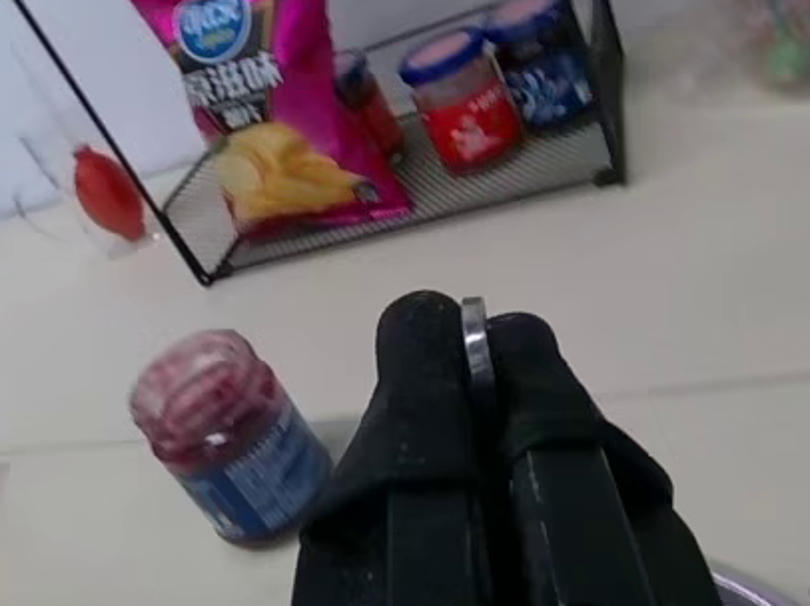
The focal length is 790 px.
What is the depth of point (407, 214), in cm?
51.4
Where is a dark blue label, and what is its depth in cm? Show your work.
Position in the image: (258, 495)
Edge pixels: (208, 514), (321, 447)
Span in the image = sqrt((321 - 208)^2 + (514 - 447)^2) = 131 px
Physical span ≈ 5.2 cm
Distance = focal length * physical span / span in the image = 790 * 5.2 / 131 = 31.4 cm
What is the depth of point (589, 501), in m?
0.06
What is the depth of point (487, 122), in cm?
49.6
